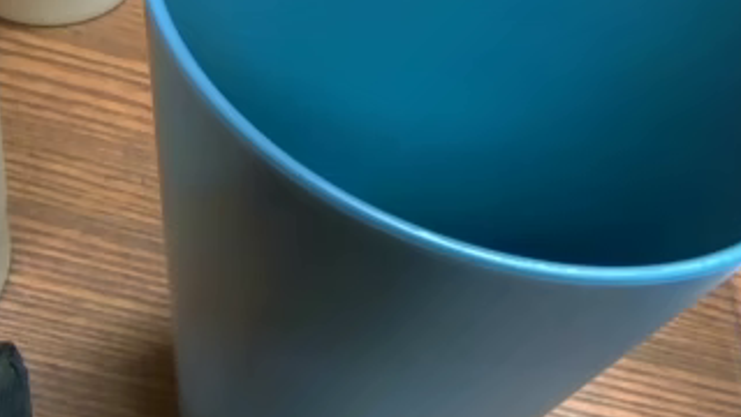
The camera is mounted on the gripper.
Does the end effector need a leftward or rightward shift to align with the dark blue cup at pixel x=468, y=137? right
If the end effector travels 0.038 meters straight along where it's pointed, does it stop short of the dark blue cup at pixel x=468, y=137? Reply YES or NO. YES
